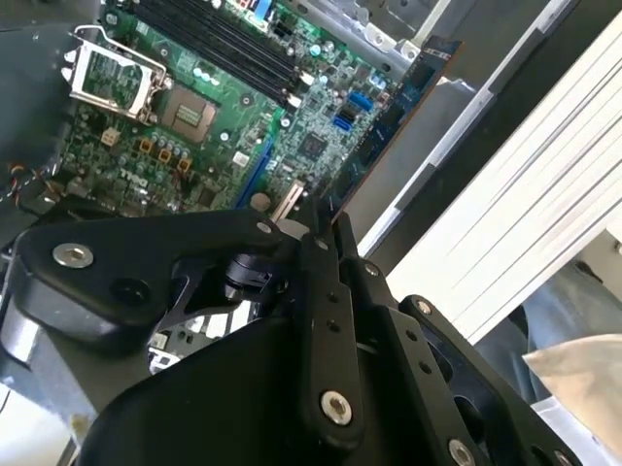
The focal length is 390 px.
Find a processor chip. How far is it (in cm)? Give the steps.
Pixel: (189, 116)
Edges: (167, 102), (209, 125)
Size in pixels = √((209 − 167)² + (125 − 102)²) = 48 px
Physical size ≈ 4.0 cm
Depth = focal length × physical size / size in pixels = 390 × 4.0 / 48 = 32.5 cm
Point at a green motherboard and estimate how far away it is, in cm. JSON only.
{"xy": [190, 160], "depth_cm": 36.5}
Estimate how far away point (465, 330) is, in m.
0.513
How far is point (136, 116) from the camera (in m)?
0.335
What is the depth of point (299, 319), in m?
0.083
